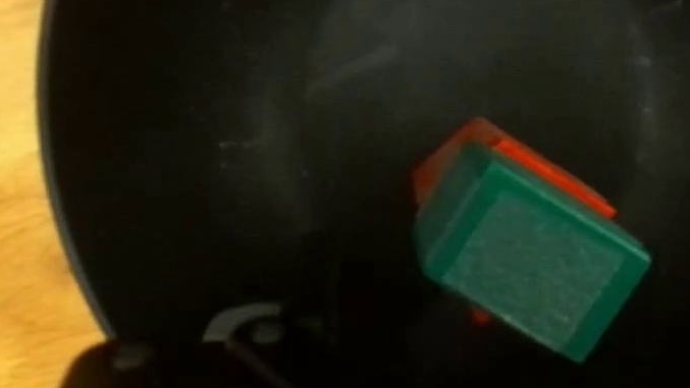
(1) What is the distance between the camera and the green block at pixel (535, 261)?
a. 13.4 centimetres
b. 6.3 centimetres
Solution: a
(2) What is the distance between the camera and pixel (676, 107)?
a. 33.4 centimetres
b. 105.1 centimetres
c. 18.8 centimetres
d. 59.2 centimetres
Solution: c
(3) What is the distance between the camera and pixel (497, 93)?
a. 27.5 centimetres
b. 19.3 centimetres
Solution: b
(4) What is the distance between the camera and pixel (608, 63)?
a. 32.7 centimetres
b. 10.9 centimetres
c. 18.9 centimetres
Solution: c
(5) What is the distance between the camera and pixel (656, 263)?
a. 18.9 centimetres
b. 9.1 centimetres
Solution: a
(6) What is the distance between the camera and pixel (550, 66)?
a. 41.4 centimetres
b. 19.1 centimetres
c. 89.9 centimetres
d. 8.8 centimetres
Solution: b
